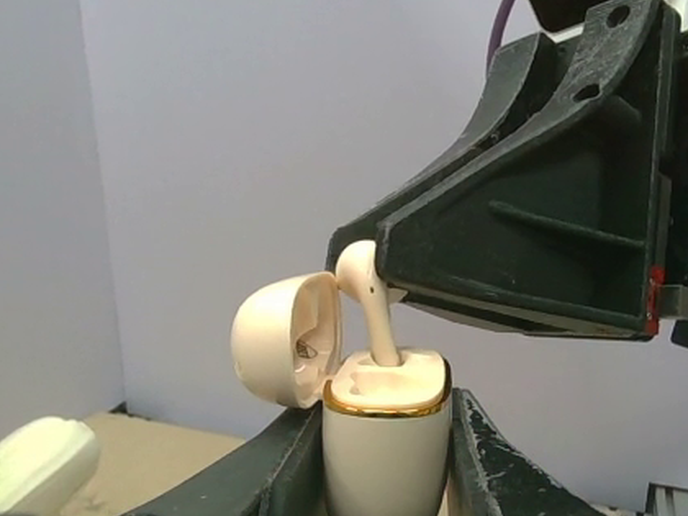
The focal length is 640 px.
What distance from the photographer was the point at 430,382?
4.49 inches

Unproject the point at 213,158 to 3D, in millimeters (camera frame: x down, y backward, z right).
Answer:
(-122, -823, -158)

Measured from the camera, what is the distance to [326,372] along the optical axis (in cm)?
12.2

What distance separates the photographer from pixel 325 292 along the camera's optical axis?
5.12 inches

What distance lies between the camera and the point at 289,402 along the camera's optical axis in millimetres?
108

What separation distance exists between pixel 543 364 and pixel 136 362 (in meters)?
0.58

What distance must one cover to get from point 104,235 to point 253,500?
2.923ft

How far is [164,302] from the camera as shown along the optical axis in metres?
0.91

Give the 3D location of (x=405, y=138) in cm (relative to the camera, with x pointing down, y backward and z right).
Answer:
(-13.1, -71.3, 6.9)

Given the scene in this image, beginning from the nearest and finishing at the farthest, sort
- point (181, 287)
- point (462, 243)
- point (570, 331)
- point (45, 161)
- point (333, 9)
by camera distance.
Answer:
1. point (462, 243)
2. point (570, 331)
3. point (333, 9)
4. point (45, 161)
5. point (181, 287)

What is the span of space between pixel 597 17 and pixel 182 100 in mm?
700

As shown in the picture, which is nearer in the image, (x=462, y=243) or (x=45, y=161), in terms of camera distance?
(x=462, y=243)

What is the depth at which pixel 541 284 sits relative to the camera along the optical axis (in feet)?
0.53

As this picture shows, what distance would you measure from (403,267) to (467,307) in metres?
0.03

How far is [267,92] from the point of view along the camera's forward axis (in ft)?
2.53

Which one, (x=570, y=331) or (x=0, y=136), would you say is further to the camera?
(x=0, y=136)

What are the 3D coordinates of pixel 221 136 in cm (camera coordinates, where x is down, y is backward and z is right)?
(-14.6, -81.1, -14.5)

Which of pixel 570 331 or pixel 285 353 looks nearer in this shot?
pixel 285 353

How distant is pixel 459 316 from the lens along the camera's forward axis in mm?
169

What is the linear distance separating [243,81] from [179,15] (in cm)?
11.0

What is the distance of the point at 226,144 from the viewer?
0.81m

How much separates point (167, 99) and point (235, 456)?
0.79 metres

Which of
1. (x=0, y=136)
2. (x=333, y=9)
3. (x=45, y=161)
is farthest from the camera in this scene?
(x=45, y=161)
